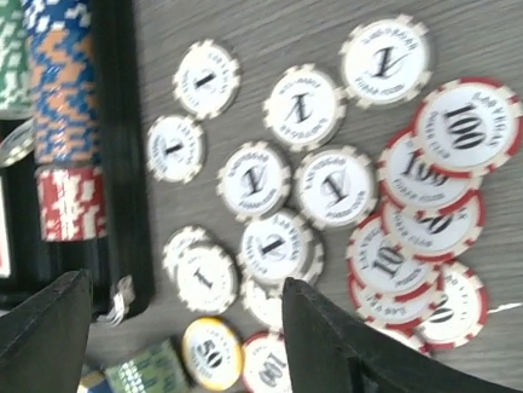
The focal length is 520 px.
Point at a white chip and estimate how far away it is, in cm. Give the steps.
Position in the image: (384, 51)
Opposite edges: (342, 74), (430, 50)
Span in the image = √((430 − 342)² + (74 − 50)²) = 91 px
True span ≈ 3.6 cm
Distance = focal length × true span ÷ span in the image = 520 × 3.6 ÷ 91 = 20.6 cm
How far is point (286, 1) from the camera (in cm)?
24.4
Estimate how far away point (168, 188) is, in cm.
29.5
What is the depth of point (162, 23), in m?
0.28
